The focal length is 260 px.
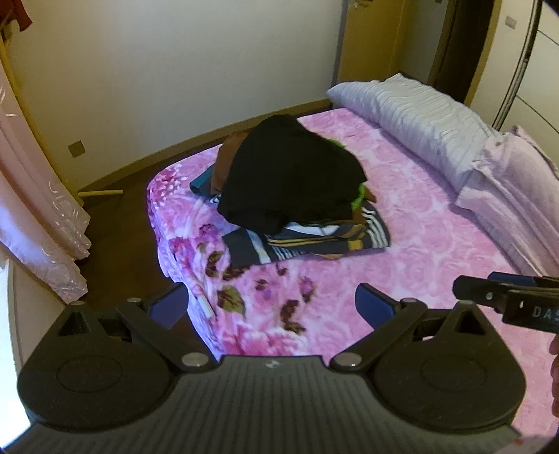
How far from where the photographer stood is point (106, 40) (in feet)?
2.723

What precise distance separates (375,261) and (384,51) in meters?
2.026

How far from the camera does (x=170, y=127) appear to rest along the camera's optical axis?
1.422m

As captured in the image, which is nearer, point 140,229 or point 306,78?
point 140,229

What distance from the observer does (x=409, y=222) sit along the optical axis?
20.20 inches

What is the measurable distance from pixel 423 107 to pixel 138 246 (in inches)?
55.22

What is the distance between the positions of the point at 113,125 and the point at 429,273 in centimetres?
156.8

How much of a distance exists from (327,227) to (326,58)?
1.603 metres

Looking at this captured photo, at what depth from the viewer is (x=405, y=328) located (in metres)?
0.071

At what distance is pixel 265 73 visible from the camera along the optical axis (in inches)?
57.22

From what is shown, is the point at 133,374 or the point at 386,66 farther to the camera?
the point at 386,66

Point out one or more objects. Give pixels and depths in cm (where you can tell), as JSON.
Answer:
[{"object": "black garment", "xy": [290, 178], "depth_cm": 50.9}, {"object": "wooden door", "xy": [377, 49], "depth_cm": 159.3}, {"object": "folded navy striped garment", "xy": [314, 241], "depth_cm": 47.8}, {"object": "pink flowered bed", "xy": [437, 244], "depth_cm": 47.8}, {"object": "grey-white pillow", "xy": [412, 119], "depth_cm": 73.1}, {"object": "lilac pillow", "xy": [510, 182]}]

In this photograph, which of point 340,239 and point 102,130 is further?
point 102,130

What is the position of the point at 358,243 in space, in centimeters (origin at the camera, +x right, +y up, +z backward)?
(16.5, -4.1, -47.7)

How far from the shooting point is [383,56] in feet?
5.469

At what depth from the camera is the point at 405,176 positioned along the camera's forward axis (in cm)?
63.1

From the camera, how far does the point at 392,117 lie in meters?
0.777

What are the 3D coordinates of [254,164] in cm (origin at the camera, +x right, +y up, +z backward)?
(-3.6, 11.8, -52.1)
